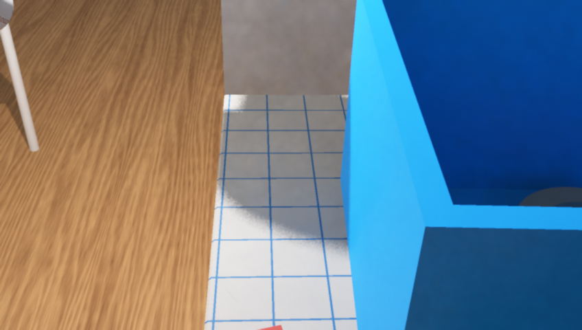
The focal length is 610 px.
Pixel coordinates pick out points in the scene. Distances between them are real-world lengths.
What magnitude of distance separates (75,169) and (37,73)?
2.295 feet

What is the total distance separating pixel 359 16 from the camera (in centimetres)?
42.3

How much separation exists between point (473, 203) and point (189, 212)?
128.2cm

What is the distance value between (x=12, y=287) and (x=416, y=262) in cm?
144.0

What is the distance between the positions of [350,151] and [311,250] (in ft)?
0.26

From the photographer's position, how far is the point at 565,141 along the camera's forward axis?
492mm

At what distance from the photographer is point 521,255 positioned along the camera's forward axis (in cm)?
22.7

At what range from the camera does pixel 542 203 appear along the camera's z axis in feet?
1.53

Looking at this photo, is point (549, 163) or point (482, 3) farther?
point (549, 163)

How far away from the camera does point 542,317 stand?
0.808 ft

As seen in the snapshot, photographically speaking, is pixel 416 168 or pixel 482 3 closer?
pixel 416 168

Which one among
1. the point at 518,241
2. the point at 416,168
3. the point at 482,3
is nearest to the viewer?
the point at 518,241

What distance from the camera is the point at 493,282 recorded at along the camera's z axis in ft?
0.77

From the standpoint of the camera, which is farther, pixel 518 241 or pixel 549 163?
pixel 549 163

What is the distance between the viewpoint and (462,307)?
0.798 feet

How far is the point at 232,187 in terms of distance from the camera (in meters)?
0.52

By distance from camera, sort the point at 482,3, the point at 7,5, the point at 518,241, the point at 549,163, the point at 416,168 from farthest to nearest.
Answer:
the point at 7,5 > the point at 549,163 > the point at 482,3 > the point at 416,168 > the point at 518,241

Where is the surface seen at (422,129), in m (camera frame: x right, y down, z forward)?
(0.058, -0.016, 0.274)

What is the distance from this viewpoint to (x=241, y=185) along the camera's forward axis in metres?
0.52

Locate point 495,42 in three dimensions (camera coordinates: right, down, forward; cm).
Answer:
(14.8, -8.8, 44.4)

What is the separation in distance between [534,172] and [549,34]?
123 mm

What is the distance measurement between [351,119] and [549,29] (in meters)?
0.15

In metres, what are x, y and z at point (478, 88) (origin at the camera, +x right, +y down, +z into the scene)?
(0.142, -0.058, 0.465)
